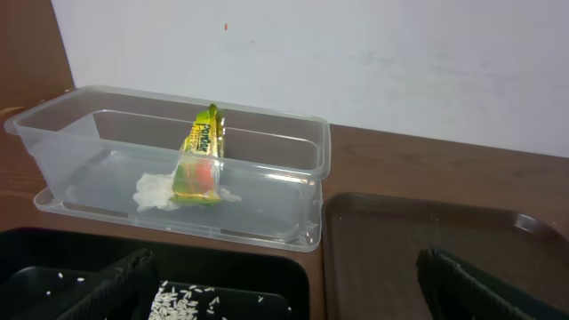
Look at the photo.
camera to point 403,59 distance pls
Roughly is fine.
55 centimeters, roughly.
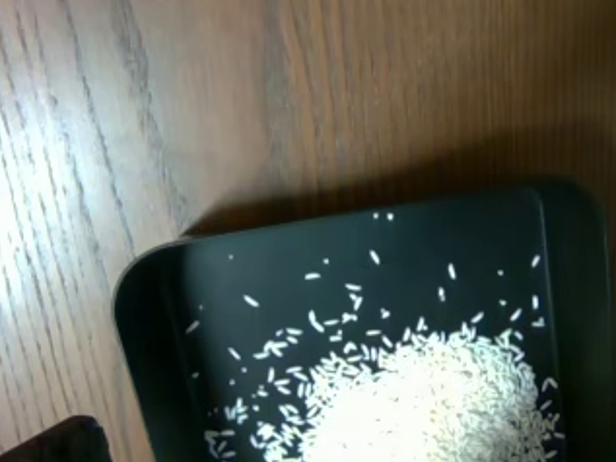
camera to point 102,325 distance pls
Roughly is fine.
28 centimeters, roughly.
